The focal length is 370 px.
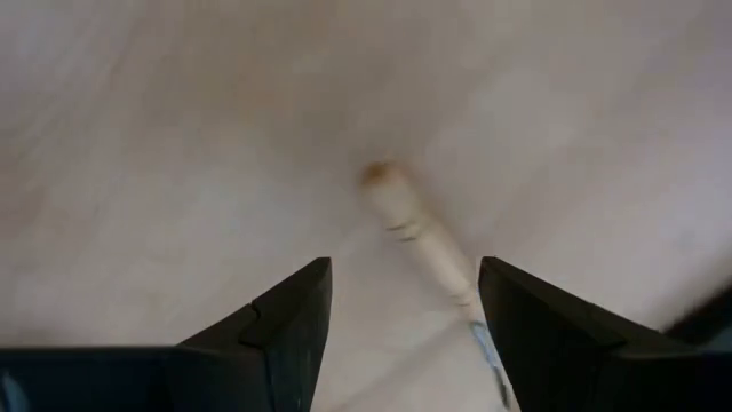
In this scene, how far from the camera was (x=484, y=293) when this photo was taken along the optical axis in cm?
10.2

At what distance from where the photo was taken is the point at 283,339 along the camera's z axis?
0.065m

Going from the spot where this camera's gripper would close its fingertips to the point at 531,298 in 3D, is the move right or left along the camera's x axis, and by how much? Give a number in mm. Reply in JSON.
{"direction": "right", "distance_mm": 24}

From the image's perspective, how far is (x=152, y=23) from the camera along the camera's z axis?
107mm

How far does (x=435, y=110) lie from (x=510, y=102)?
0.030 metres

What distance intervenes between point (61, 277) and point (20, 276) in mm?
13

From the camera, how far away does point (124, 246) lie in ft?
0.465

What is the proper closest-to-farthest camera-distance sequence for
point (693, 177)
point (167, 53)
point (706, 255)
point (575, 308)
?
point (575, 308)
point (167, 53)
point (693, 177)
point (706, 255)

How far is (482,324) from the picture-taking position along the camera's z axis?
20.2 cm

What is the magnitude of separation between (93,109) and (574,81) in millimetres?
169

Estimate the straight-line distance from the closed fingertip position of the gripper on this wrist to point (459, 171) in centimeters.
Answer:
6.0

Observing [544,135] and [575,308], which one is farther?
[544,135]

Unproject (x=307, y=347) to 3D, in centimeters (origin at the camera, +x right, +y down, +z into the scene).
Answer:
(-1.3, 3.0, 7.9)

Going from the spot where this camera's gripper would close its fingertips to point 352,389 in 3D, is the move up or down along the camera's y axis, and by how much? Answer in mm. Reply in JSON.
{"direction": "down", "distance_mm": 87}

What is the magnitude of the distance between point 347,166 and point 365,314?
8.1 cm

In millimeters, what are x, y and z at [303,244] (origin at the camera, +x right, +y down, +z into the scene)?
(-27, 16, 156)

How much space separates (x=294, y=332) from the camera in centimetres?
7.1

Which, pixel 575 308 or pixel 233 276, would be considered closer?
pixel 575 308

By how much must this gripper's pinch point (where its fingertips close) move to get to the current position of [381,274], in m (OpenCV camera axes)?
(-0.004, 0.012, 0.063)

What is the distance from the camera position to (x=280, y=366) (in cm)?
6.5

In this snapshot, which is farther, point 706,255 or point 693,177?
point 706,255

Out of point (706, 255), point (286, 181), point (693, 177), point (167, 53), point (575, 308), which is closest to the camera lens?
point (575, 308)

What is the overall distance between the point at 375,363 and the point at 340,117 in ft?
0.456

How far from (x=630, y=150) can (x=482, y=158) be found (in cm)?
7.0

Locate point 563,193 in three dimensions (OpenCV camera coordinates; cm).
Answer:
(8.8, -0.6, 16.6)

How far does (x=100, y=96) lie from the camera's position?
11.5 cm

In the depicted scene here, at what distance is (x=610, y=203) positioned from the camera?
173mm
